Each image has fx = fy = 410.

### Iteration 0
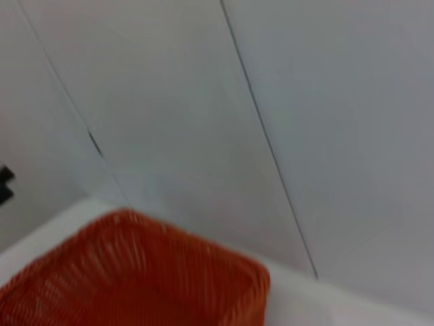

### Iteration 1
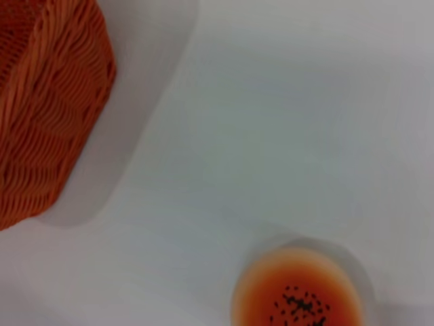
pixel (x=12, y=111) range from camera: 0.201 m.
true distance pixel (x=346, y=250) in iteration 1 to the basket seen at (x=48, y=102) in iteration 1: 0.194 m.
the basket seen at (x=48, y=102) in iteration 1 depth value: 0.231 m.
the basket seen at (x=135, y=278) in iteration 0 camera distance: 0.546 m.
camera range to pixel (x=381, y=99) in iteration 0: 0.291 m.
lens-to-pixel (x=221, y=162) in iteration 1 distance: 0.279 m.
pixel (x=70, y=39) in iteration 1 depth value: 0.224 m.
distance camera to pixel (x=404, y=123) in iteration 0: 0.290 m.
